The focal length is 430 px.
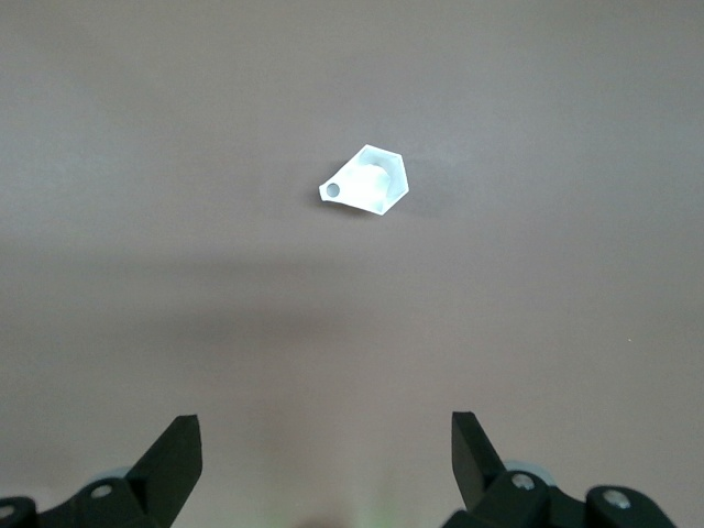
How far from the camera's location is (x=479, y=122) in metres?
0.60

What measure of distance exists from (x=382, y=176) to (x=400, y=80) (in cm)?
13.8

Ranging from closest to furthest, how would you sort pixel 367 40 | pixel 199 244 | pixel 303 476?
pixel 367 40 → pixel 199 244 → pixel 303 476

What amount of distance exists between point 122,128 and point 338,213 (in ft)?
1.10

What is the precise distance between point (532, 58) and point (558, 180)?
174 mm

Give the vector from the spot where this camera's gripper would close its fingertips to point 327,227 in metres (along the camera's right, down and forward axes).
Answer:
(-0.030, -0.117, 0.465)

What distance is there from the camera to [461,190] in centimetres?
61.9

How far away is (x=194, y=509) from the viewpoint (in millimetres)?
706

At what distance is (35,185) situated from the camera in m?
0.62

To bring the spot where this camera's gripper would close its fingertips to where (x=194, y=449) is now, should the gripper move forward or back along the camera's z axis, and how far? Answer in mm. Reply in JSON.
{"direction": "back", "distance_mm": 20}

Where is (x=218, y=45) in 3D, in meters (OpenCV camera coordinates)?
(-0.191, -0.308, 0.591)

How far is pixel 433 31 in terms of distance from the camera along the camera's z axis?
1.918 feet

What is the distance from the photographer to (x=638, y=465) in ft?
2.25

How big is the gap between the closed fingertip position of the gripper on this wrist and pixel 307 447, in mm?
576

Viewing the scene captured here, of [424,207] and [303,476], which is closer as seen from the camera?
[424,207]

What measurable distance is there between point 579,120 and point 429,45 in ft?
0.78

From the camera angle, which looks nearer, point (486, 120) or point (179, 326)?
point (486, 120)

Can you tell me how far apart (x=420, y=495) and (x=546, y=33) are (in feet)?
2.38

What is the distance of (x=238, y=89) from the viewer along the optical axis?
0.60 metres

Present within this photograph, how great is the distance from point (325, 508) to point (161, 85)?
2.317 feet

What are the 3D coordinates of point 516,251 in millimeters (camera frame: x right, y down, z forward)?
(240, -21, 632)

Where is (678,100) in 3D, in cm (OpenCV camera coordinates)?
(45.6, -23.3, 59.5)

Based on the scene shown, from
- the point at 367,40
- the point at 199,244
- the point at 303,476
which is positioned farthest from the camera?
the point at 303,476

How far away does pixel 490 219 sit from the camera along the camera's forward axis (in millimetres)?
625

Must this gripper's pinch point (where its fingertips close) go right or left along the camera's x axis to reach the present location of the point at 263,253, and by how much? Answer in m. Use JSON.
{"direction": "left", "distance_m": 0.125}

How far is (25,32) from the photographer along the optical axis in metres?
0.59
